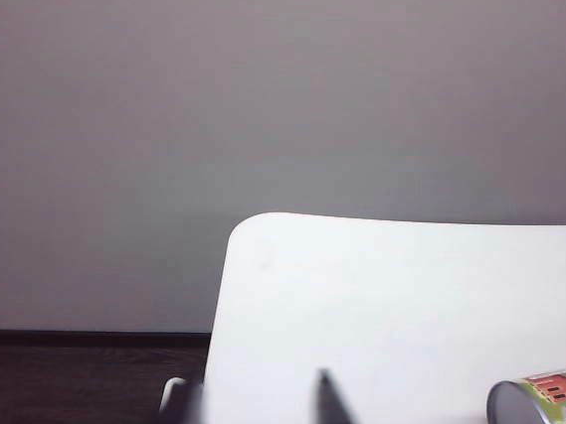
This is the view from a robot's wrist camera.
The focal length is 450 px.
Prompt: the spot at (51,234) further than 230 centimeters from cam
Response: no

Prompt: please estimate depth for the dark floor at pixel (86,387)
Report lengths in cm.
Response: 109.6 centimeters

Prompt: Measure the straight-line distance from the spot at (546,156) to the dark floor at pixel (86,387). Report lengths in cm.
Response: 110.6 centimeters

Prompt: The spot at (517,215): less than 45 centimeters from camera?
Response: no

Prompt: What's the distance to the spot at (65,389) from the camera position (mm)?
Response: 1095 millimeters

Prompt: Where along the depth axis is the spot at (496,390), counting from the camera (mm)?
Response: 279 millimeters

